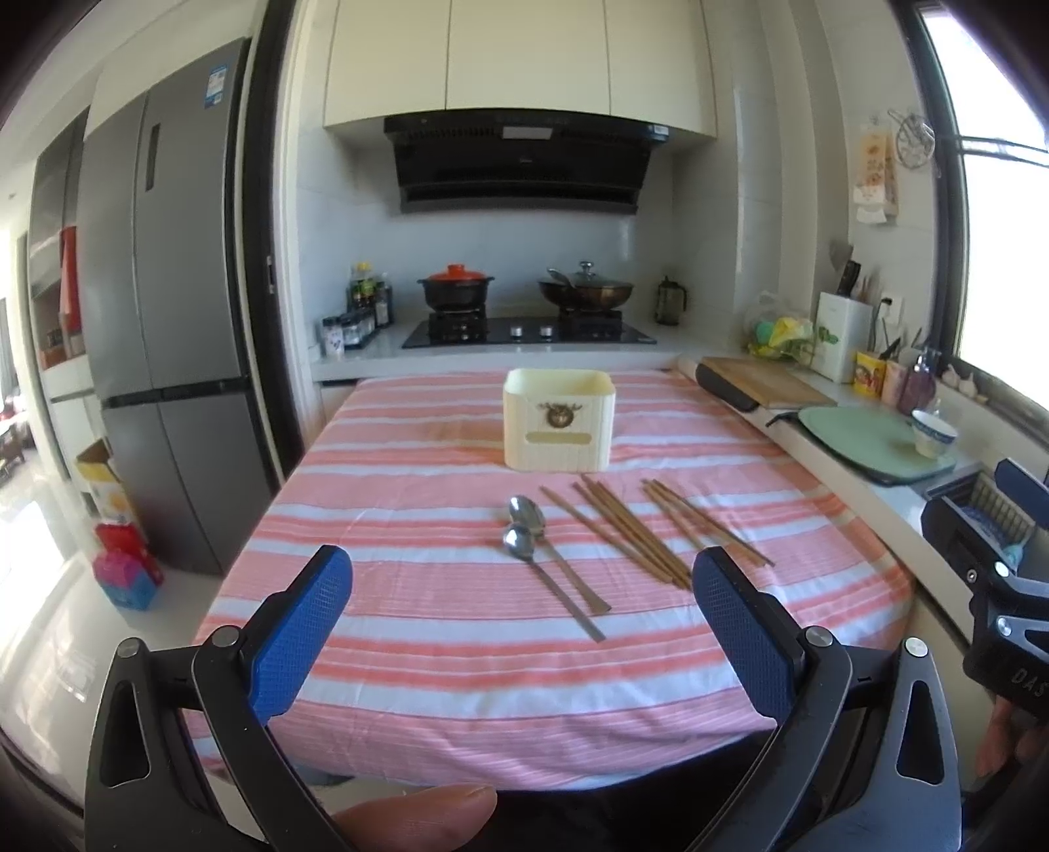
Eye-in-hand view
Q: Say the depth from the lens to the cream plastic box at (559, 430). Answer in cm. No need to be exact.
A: 58 cm
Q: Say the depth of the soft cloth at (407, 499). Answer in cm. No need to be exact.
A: 55 cm
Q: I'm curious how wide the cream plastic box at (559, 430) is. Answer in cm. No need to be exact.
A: 16 cm
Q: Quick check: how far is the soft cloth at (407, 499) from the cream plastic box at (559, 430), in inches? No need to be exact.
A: 9 in
